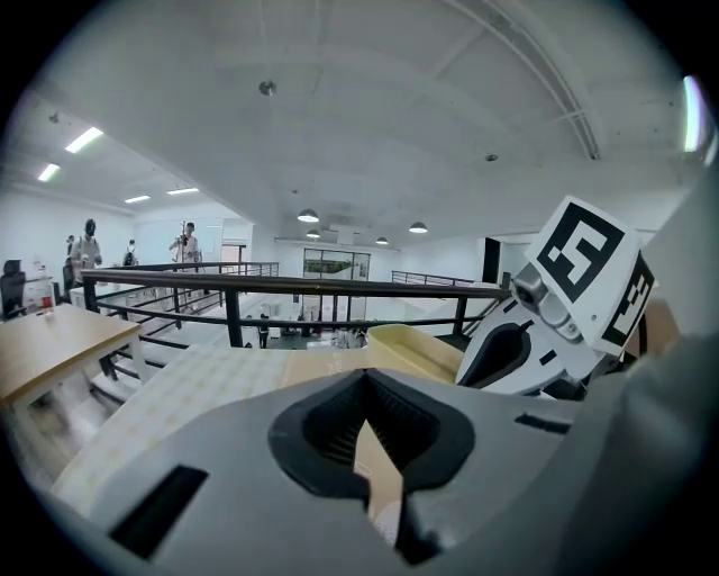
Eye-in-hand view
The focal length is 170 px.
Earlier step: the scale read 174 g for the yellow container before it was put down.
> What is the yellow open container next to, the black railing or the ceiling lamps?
The yellow open container is next to the black railing.
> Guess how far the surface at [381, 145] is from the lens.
2.86 m
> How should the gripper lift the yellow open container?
Grip its rim gently and keep it level.
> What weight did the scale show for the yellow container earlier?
The scale showed 174 g for the yellow container.
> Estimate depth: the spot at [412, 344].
0.29 m
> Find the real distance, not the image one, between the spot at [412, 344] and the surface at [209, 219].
6.53 m
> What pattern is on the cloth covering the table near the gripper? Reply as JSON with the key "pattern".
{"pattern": "checked"}
